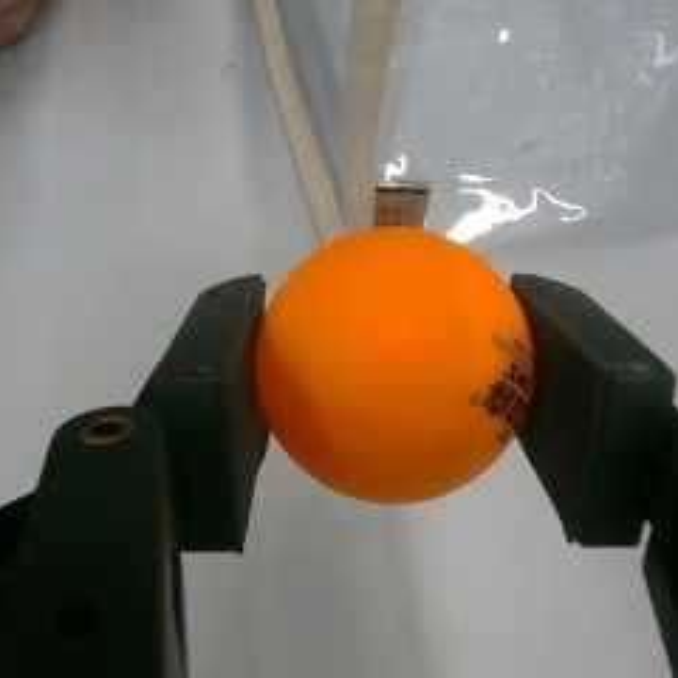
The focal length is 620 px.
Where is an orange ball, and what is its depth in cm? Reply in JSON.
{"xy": [391, 340], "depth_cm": 8.6}
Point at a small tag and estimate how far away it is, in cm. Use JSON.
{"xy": [399, 199], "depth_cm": 19.2}
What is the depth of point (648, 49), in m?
0.254
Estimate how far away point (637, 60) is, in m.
0.253
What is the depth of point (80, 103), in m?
0.282
